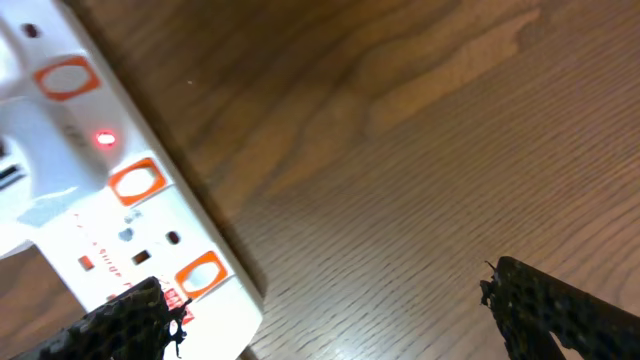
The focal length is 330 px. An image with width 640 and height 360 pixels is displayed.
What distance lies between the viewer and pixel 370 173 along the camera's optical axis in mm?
187

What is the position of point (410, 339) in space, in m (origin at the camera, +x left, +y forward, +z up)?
(-0.057, 0.199, -0.099)

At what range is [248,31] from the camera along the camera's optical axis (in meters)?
0.17

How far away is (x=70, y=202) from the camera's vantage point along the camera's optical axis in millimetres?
119

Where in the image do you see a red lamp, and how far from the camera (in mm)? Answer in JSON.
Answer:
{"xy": [103, 139], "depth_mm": 148}

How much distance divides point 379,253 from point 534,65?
0.14m

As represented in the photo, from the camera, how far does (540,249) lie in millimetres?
202

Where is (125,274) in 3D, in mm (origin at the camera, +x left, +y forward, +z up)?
(91, 152, -46)

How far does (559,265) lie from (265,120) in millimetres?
204

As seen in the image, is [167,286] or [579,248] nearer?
[167,286]

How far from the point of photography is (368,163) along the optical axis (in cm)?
18.6

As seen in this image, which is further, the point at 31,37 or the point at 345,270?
the point at 345,270

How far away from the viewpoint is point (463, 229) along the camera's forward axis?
19.7 centimetres

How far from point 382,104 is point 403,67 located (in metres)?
0.02

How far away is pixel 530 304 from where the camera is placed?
0.240 ft

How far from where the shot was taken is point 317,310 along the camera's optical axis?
19.1 cm

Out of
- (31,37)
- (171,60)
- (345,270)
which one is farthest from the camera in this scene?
(345,270)

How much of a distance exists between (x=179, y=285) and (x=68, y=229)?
55 mm
